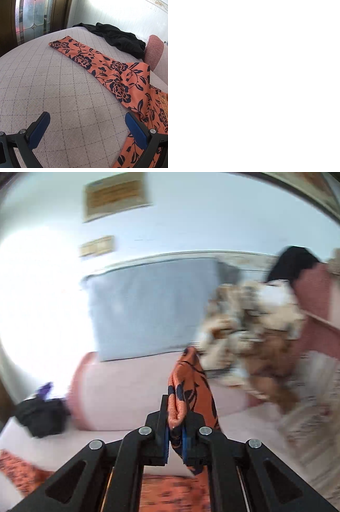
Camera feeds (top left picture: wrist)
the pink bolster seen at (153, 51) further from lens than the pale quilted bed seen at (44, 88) yes
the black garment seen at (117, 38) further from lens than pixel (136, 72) yes
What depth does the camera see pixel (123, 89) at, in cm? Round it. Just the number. 22
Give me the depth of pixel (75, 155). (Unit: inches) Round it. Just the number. 4
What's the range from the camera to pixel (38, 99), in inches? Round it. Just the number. 6
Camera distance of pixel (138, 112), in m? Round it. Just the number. 0.16
